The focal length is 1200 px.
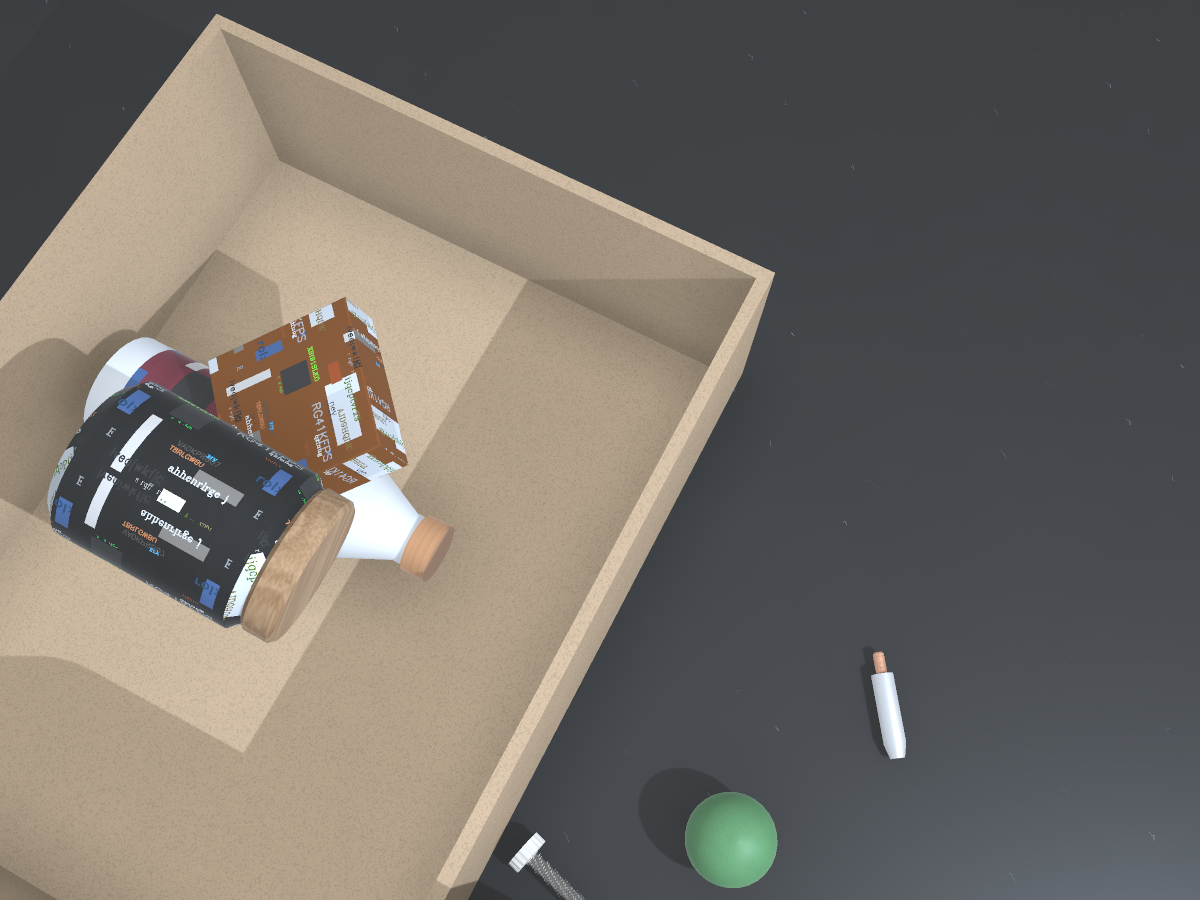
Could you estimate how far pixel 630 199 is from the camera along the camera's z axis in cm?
68.8

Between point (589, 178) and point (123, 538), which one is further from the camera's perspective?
point (589, 178)

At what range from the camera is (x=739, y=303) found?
0.570 metres

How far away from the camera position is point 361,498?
0.572 metres

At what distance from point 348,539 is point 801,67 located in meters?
0.392

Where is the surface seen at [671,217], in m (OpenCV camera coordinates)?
(0.041, -0.133, 0.685)

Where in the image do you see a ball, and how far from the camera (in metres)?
[731,840], 0.537 metres

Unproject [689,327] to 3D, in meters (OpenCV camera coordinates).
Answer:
(0.046, -0.064, 0.621)

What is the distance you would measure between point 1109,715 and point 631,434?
280 mm

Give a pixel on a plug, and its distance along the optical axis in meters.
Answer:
(888, 709), 0.588 meters

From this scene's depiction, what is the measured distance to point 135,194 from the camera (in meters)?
0.578

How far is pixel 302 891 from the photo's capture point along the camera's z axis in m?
0.566

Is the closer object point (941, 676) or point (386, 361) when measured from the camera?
point (941, 676)

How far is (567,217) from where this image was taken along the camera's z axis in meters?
0.578

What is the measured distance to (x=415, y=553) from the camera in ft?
1.883

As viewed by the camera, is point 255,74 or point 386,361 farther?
point 386,361

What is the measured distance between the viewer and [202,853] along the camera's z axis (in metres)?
0.571

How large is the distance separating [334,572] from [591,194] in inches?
9.16

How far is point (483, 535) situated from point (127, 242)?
229mm
